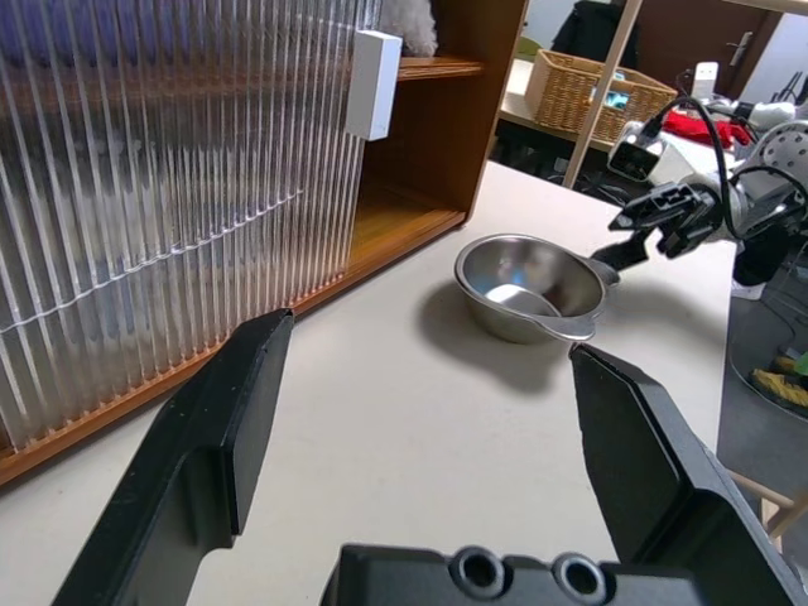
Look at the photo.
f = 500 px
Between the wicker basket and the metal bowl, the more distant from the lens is the wicker basket.
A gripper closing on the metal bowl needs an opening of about 11 centimeters.
